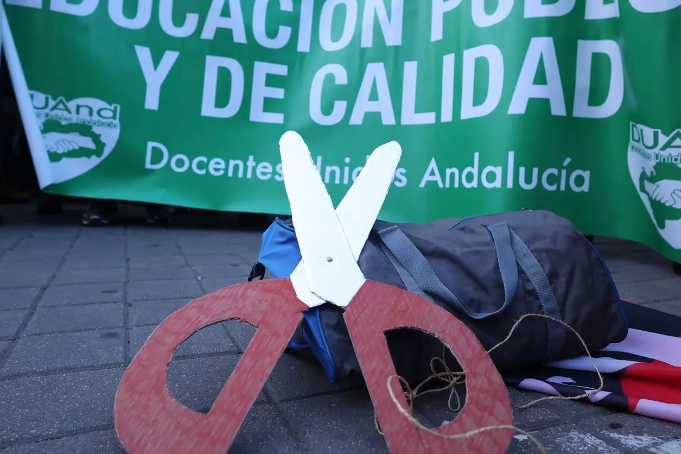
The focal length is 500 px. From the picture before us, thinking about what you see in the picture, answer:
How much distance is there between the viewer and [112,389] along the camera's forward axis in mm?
1079

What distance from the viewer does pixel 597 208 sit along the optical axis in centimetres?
227

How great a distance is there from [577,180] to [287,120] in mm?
1583

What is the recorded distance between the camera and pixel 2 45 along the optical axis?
270 cm

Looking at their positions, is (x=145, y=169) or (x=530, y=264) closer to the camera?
(x=530, y=264)

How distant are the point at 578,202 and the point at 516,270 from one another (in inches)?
52.6

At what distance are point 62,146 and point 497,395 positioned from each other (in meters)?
2.75

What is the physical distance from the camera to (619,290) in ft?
6.55

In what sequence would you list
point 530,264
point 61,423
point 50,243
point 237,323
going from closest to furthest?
point 61,423, point 530,264, point 237,323, point 50,243

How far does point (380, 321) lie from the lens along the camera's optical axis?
3.01 ft

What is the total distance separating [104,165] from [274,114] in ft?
3.35

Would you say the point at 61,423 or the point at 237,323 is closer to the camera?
the point at 61,423

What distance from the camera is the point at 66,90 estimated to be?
2776 millimetres

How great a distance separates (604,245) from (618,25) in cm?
143

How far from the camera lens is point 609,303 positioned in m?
1.22

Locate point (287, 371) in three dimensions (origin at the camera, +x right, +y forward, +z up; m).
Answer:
(-0.12, 1.20, -0.33)

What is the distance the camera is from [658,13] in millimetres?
2050

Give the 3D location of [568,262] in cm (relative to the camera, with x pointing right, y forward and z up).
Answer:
(53, 118, -8)

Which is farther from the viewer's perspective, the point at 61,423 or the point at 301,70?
the point at 301,70

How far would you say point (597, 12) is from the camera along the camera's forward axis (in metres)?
2.22

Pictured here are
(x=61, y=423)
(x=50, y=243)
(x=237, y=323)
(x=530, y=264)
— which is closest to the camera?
(x=61, y=423)

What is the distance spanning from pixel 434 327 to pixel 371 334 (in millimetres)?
114

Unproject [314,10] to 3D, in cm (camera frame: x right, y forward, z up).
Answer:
(-15, 293, 130)
